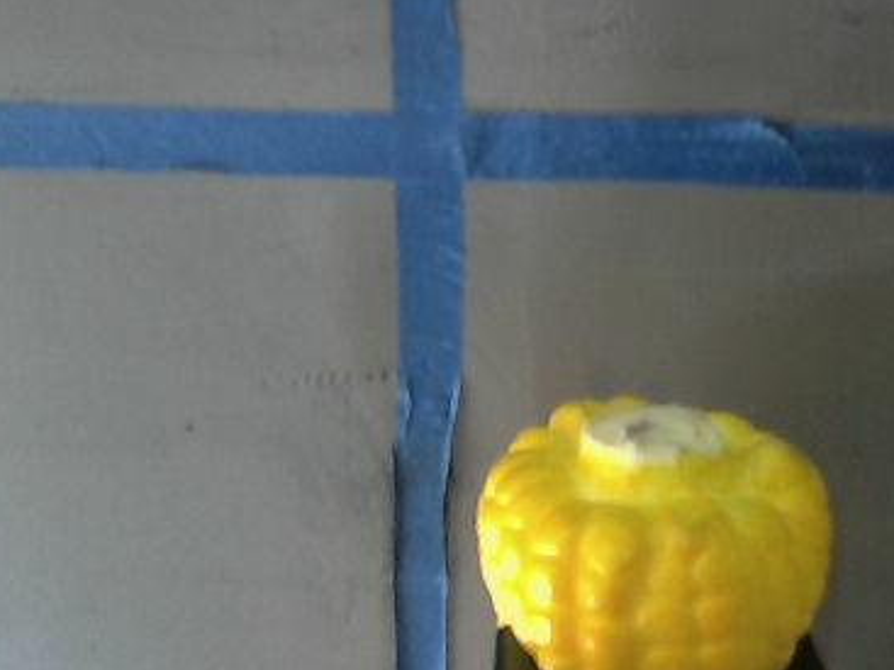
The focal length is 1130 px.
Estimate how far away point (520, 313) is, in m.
0.17
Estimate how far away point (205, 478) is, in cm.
18.2
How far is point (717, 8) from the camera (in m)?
0.16
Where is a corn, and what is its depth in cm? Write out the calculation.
Position in the image: (656, 537)
Endpoints: (515, 634), (800, 634)
Apparent size = 800 − 515 = 285 px
Physical size ≈ 3.6 cm
Depth = focal length × physical size ÷ apparent size = 1130 × 3.6 ÷ 285 = 14.3 cm
